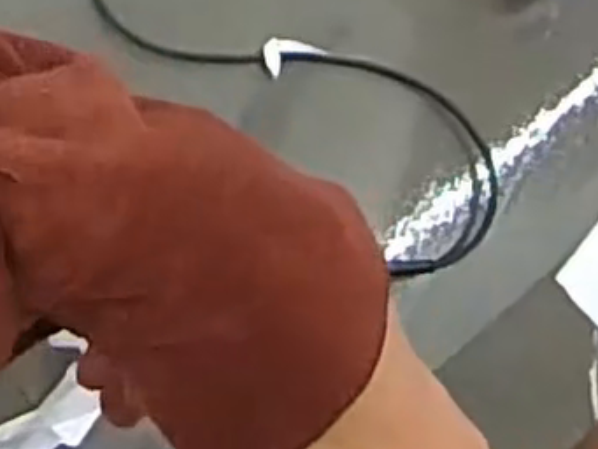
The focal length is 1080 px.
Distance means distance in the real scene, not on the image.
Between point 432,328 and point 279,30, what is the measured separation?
0.279m

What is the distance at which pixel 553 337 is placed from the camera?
966 millimetres

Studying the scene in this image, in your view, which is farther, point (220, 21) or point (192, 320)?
point (220, 21)

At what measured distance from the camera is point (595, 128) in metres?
0.987

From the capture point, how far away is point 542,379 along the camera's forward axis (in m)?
0.959

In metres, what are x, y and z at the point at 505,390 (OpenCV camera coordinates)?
(0.166, 0.137, 0.954)

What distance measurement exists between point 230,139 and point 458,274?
627 mm

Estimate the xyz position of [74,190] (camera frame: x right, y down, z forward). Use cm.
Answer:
(-6.2, -0.9, 29.7)

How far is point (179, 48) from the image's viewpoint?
92.4cm

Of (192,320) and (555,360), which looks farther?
(555,360)

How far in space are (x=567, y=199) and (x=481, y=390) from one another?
179mm

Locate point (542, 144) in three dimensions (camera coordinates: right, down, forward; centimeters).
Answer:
(19.9, -6.8, 96.3)

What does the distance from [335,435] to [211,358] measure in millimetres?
46

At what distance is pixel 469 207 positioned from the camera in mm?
943

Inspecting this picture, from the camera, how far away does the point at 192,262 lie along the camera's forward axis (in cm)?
30.6

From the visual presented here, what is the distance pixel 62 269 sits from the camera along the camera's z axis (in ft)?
1.022

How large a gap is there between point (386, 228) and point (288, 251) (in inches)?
24.24

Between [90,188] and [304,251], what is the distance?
0.208 ft

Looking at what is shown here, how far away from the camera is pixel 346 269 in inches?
12.68

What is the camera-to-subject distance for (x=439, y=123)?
945 millimetres

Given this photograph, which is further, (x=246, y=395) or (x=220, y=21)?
(x=220, y=21)
